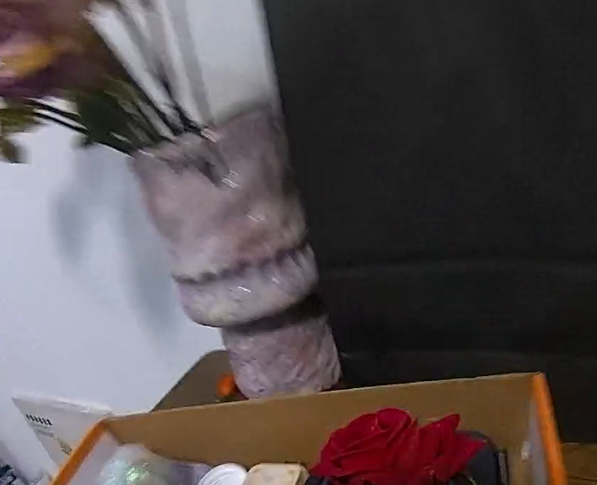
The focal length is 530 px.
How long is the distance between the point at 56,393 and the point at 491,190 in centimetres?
94.7

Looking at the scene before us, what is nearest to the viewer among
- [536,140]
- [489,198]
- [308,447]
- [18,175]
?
[536,140]

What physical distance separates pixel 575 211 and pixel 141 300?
54.3cm

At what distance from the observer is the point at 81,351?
0.809 metres

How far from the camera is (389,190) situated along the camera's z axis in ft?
1.021

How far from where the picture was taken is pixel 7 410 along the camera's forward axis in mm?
1164

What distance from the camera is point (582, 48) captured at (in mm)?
221

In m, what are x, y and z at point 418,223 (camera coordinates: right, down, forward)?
(0.071, -0.012, 0.310)

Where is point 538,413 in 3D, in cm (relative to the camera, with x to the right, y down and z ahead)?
(12.4, 8.6, 24.1)

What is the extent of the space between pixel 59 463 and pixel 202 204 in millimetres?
1067

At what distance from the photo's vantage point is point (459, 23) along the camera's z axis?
0.256m

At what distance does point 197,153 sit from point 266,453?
210mm

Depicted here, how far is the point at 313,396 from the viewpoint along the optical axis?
31.7 centimetres

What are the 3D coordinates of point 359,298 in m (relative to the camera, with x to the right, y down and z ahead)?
(0.041, 0.037, 0.348)

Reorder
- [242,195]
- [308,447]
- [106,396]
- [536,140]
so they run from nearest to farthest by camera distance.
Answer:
1. [536,140]
2. [308,447]
3. [242,195]
4. [106,396]

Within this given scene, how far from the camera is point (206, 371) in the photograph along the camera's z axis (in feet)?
1.791

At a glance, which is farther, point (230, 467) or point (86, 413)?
point (86, 413)

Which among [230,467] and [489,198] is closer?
[489,198]

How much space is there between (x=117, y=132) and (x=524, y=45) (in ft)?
0.940

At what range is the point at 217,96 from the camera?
0.457 metres

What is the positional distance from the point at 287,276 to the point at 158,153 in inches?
5.12

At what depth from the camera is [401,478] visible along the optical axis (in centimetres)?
12.2

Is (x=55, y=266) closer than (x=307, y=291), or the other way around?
(x=307, y=291)
